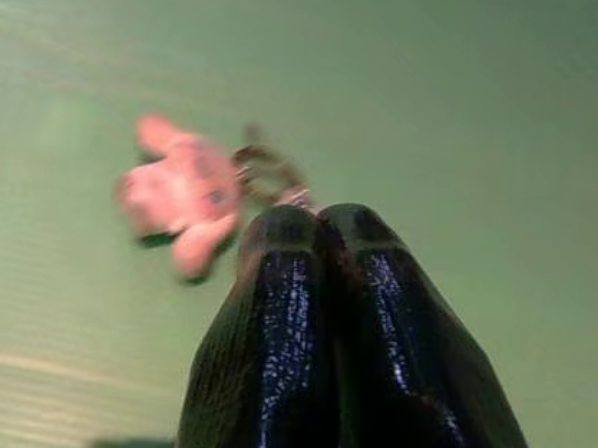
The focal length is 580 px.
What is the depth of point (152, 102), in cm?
20.8
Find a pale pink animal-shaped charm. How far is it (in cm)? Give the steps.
Location: (182, 194)
Opposite edges: (136, 167), (231, 232)
Size in the image = sqrt((231 - 136)**2 + (232 - 167)**2) = 115 px
Real size ~ 3.4 cm
Distance = focal length * real size / size in the image = 580 * 3.4 / 115 = 17.1 cm
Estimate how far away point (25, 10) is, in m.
0.222
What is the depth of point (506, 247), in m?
0.208
